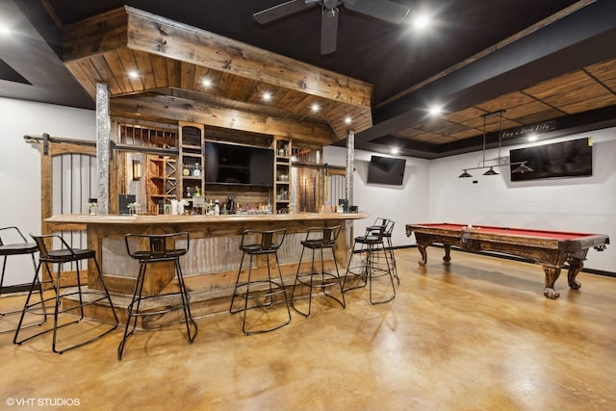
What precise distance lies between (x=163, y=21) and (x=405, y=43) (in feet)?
8.43

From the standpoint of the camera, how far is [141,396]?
1773 mm

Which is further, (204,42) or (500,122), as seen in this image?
(500,122)

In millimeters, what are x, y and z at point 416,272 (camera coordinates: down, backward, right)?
(1308, -5055, 2102)

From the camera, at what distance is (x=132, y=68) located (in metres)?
2.83

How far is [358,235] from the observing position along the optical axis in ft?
23.1

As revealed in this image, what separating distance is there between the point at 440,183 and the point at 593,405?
7033 mm

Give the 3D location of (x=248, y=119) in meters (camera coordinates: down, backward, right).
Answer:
(-1.61, -4.89, -1.11)

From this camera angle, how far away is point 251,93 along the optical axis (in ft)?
11.4

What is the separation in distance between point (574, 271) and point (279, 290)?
452 centimetres

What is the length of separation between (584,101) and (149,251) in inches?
259

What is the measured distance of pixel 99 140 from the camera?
3.02 metres

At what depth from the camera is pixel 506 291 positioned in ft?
13.2

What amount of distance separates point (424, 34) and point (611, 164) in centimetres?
503

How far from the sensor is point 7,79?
3246mm

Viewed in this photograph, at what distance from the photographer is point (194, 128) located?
14.8ft

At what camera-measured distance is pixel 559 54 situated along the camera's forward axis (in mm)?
2479

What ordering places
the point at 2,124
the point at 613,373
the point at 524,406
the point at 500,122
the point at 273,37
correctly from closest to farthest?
the point at 524,406
the point at 613,373
the point at 273,37
the point at 2,124
the point at 500,122

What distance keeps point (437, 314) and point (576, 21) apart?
3.19 meters

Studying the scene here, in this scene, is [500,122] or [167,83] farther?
[500,122]

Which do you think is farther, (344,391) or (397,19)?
(397,19)

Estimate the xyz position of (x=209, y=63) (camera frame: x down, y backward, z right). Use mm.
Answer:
(-1509, -2758, -1045)

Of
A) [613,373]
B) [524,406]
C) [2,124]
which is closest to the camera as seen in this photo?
[524,406]
